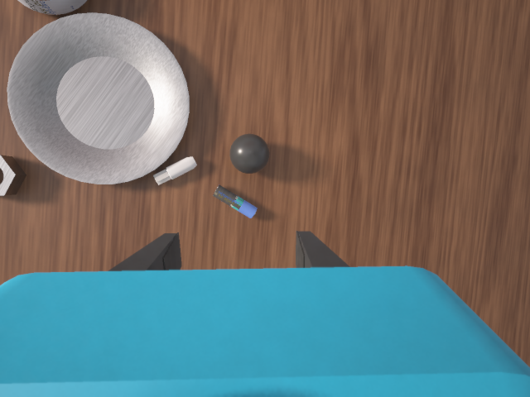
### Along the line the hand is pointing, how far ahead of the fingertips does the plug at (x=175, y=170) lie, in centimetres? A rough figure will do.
about 20 cm

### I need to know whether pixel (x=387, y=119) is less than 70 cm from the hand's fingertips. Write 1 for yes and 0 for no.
1

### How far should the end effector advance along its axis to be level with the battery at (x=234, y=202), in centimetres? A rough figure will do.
about 20 cm

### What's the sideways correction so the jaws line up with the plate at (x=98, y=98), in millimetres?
155 mm to the left

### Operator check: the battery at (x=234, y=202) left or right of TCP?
left

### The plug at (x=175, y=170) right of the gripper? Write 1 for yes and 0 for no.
0

